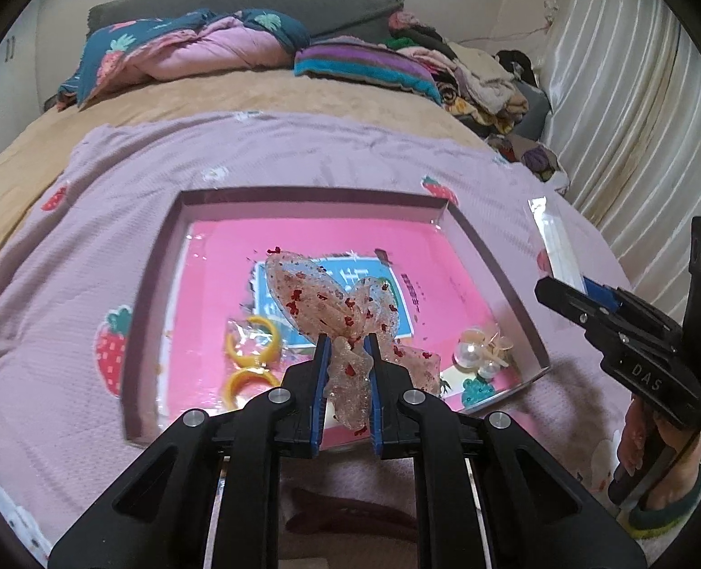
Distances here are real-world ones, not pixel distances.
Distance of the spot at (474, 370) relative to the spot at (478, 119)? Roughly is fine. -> In the real scene, the spot at (478, 119) and the spot at (474, 370) are separated by 1684 millimeters, point to point.
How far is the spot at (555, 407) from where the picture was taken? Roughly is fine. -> Looking through the camera, the spot at (555, 407) is about 195 millimeters away.
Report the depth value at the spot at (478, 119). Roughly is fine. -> The spot at (478, 119) appears at a camera distance of 1333 millimeters.
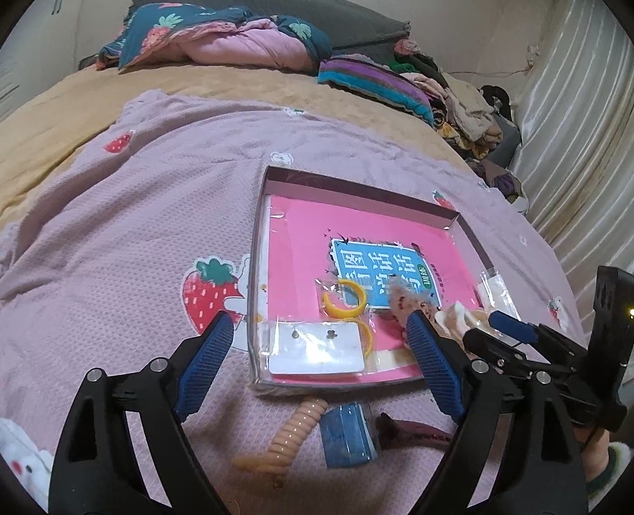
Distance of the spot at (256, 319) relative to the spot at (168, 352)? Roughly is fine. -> In the real scene, the spot at (168, 352) and the spot at (256, 319) are separated by 71 millimeters, point to point.
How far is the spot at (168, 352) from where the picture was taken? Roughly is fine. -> Looking through the camera, the spot at (168, 352) is about 145 millimeters away.
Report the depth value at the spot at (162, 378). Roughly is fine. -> The spot at (162, 378) appears at a camera distance of 63 millimeters.
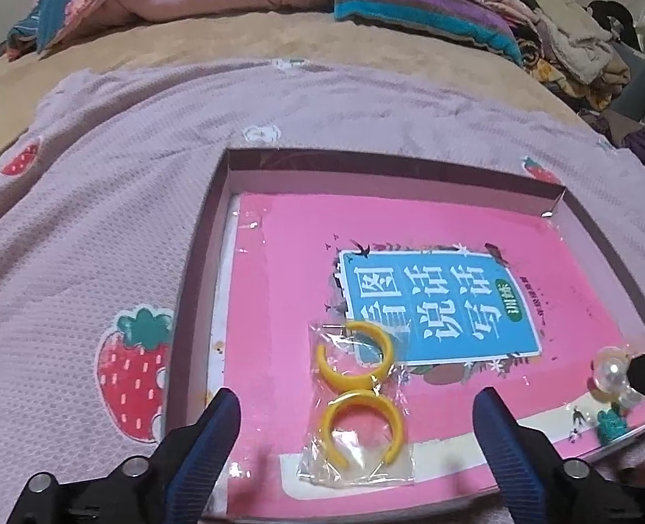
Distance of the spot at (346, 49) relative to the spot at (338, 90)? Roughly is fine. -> In the real scene, the spot at (338, 90) and the spot at (346, 49) are separated by 297 millimeters, point to point.
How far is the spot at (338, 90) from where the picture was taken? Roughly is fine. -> Looking through the camera, the spot at (338, 90) is about 414 millimeters away.
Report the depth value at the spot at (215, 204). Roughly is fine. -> The spot at (215, 204) appears at a camera distance of 220 millimeters.
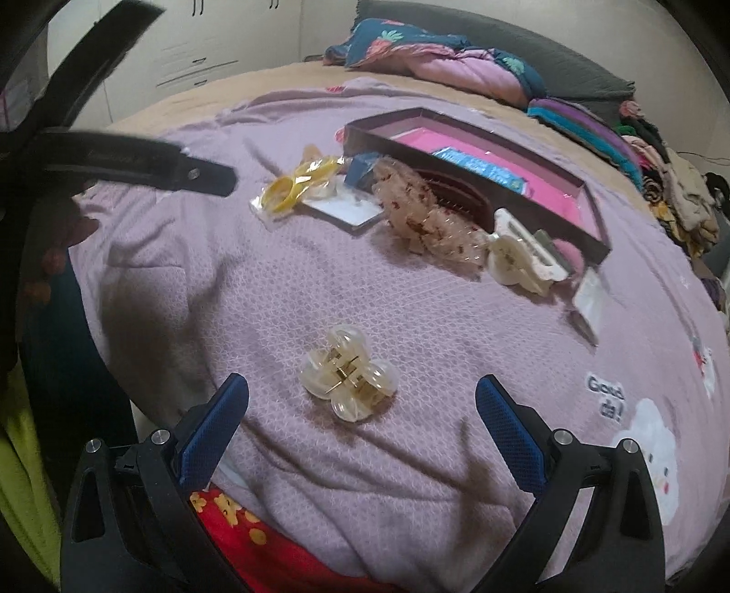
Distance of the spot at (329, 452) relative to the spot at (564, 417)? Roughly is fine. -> In the real scene, the spot at (564, 417) and the spot at (329, 452) are separated by 137 millimeters, point to point.
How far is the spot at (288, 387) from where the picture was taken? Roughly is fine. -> Looking through the camera, the spot at (288, 387) is about 137 millimeters away.
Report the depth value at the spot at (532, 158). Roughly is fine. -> The spot at (532, 158) appears at a camera distance of 342 millimeters.
